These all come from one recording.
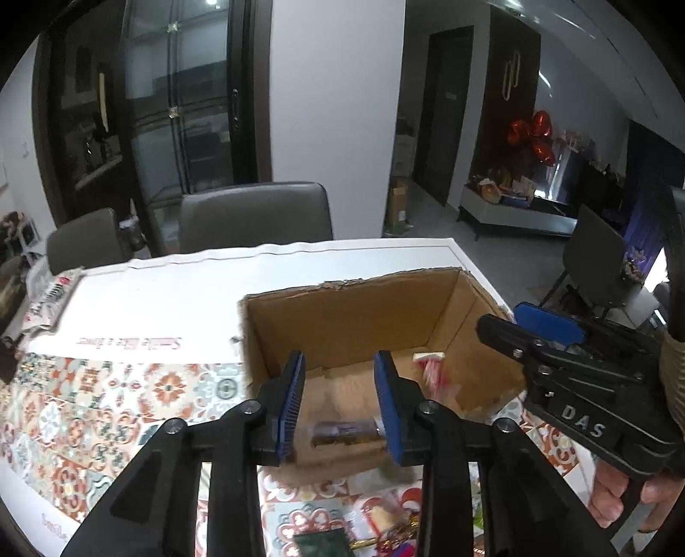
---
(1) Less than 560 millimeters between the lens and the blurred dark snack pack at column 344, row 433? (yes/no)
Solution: yes
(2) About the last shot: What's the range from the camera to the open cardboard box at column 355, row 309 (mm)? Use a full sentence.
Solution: Looking through the camera, the open cardboard box at column 355, row 309 is about 260 millimeters away.
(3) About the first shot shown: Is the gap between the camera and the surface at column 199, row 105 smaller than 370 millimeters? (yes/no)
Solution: no
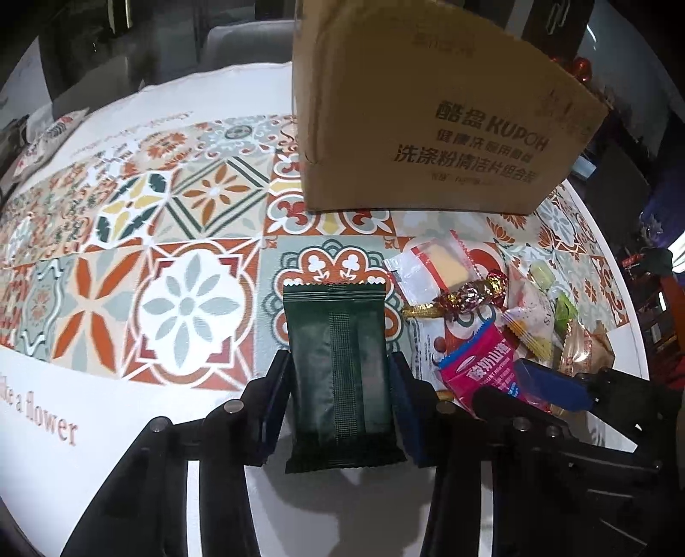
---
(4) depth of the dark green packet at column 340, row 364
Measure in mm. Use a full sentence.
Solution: Along the camera's viewing axis, the dark green packet at column 340, row 364 is 115 millimeters out.
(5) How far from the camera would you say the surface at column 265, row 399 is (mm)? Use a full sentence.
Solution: The range from the camera to the surface at column 265, row 399 is 87 millimeters.
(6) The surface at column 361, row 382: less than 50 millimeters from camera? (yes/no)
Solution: no
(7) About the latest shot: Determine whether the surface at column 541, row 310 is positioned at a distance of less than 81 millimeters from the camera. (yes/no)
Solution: no
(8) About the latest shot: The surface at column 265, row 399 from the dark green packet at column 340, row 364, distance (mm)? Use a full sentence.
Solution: The actual distance between the surface at column 265, row 399 and the dark green packet at column 340, row 364 is close to 40 millimeters.
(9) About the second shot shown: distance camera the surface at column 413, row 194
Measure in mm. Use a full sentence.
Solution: The surface at column 413, row 194 sits 172 millimeters from the camera.
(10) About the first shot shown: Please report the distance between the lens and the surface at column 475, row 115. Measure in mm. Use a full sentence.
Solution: The surface at column 475, row 115 has a depth from the camera of 1729 millimeters.
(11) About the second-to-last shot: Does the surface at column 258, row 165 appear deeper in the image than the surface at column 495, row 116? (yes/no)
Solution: no
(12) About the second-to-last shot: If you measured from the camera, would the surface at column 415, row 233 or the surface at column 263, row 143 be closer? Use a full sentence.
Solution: Between the surface at column 415, row 233 and the surface at column 263, row 143, the one more in the foreground is the surface at column 263, row 143.
